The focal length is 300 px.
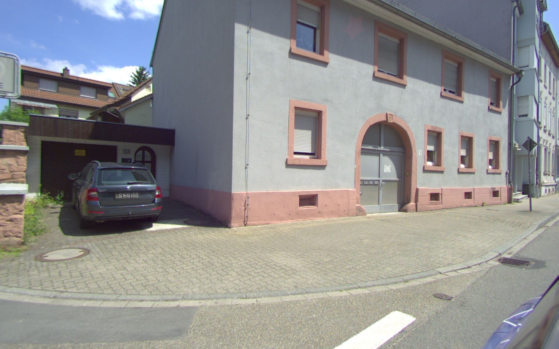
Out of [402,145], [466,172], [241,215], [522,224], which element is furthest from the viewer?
[466,172]

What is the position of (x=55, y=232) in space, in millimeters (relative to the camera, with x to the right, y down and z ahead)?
(-4869, 1216, 6383)

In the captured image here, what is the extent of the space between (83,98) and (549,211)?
35.6 m

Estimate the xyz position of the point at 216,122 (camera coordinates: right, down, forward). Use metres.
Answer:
(-1.74, -1.39, 8.24)

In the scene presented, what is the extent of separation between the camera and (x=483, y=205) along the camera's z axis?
13.8m

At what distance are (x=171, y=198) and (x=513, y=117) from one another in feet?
56.6

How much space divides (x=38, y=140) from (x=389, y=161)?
11948 millimetres

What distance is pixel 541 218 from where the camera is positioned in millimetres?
10246

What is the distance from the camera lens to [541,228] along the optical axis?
897 cm

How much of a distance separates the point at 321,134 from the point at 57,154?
8.80m

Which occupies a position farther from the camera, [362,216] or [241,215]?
[362,216]

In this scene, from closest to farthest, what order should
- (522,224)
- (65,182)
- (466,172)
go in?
(522,224) → (65,182) → (466,172)

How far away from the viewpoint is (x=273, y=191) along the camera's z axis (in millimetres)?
7957

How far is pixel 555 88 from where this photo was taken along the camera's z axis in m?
25.7

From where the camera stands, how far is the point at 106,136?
10.0 metres

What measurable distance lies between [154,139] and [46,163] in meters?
3.47

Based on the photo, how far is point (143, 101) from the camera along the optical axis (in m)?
14.7

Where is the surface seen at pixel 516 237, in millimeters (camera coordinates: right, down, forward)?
(5808, 1477, 7496)

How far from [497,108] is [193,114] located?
47.2 ft

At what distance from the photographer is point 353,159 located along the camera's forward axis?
9678 mm

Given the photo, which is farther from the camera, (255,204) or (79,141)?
(79,141)

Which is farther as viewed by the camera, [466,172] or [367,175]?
[466,172]

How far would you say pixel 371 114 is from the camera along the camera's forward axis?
1009 cm
